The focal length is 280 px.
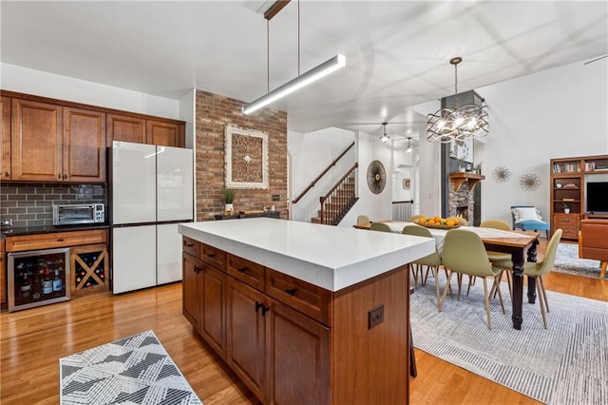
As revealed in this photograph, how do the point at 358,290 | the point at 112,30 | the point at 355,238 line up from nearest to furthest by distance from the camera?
1. the point at 358,290
2. the point at 355,238
3. the point at 112,30

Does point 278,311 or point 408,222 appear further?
point 408,222

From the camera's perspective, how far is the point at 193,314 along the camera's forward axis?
2.40m

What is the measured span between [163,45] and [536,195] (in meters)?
9.62

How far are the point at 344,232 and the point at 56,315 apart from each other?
3.22 m

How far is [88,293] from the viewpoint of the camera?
3.49 metres

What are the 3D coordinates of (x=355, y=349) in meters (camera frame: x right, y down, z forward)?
(0.22, 0.64, 1.21)

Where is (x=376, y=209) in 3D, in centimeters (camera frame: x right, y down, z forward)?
(204, 20, 779)

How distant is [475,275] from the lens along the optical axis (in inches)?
108

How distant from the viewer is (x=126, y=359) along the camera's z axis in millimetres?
2137

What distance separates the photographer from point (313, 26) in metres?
2.54

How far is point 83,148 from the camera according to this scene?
3520 mm

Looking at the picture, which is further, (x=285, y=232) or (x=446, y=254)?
(x=446, y=254)

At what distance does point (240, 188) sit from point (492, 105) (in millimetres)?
8372

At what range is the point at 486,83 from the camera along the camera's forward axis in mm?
3926

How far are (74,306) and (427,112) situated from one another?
6.49 m

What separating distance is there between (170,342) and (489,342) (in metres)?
2.71

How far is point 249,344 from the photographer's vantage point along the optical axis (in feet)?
5.35

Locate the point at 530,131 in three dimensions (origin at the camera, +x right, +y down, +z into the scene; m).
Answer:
(6.51, -2.03, 7.98)

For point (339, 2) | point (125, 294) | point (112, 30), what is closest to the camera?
point (339, 2)

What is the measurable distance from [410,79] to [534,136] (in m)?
6.61

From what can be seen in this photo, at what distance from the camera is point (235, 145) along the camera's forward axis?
448 cm

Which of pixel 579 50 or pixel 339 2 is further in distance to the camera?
pixel 579 50
